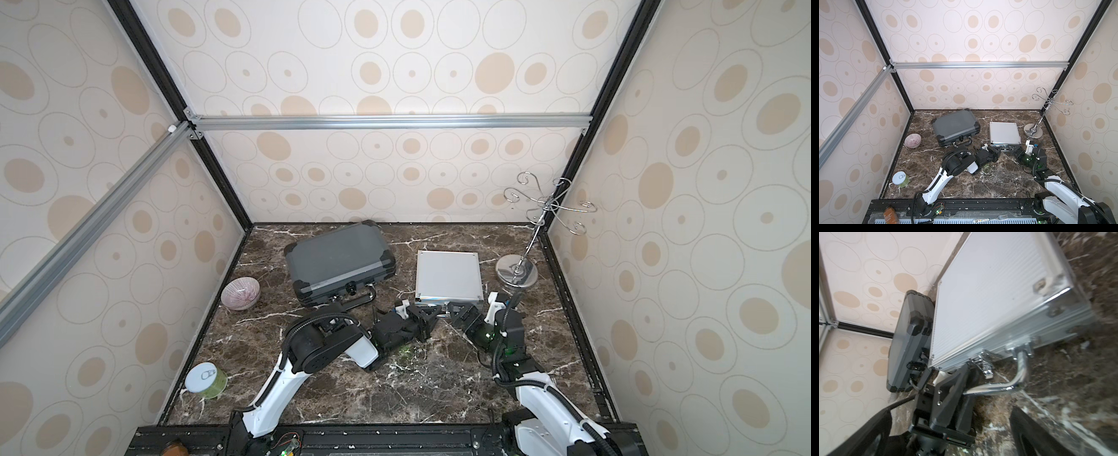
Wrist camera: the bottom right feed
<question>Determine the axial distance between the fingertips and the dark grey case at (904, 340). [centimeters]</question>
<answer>26.6</answer>
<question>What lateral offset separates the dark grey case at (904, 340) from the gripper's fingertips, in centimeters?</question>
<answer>left by 13.7</answer>
